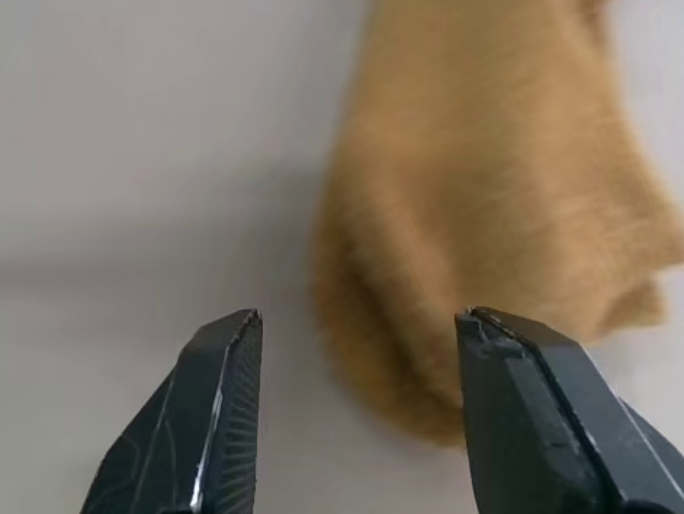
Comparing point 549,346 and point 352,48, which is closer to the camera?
point 549,346

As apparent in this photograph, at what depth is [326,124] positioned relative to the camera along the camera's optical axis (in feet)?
0.41

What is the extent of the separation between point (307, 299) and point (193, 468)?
0.06 metres

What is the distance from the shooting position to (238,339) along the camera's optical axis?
0.08 metres

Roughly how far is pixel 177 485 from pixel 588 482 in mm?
43

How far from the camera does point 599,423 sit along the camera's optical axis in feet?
0.21

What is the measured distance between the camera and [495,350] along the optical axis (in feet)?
0.26

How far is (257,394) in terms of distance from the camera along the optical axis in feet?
0.29

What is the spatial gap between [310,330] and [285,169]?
34 mm

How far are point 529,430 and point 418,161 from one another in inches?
2.66

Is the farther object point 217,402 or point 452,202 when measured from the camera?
point 452,202

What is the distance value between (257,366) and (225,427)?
23 millimetres

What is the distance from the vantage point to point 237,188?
0.12 m

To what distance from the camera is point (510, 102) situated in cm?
12.1

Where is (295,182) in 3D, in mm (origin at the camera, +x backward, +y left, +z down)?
(-120, 10, -15)

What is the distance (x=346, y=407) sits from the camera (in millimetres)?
105

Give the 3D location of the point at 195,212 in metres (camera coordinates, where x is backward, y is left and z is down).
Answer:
(-0.113, 0.029, -0.009)

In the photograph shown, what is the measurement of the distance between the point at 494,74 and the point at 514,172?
25mm

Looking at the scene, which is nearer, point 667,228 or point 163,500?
point 163,500

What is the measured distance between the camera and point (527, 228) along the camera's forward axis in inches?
4.45

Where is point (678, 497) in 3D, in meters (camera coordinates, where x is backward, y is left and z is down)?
(-0.058, -0.034, 0.024)
